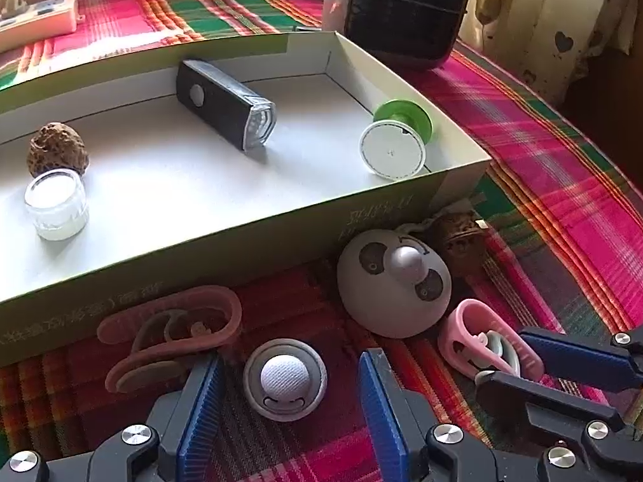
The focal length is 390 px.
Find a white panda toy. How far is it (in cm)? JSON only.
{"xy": [394, 285], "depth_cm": 13.6}
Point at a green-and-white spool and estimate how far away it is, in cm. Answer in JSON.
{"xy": [391, 144], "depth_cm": 18.2}
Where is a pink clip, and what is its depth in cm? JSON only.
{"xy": [465, 331], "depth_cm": 12.9}
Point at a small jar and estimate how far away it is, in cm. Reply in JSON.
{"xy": [55, 196], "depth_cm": 13.8}
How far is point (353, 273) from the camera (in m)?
0.14
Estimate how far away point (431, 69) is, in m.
0.31
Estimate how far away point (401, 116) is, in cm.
19.2
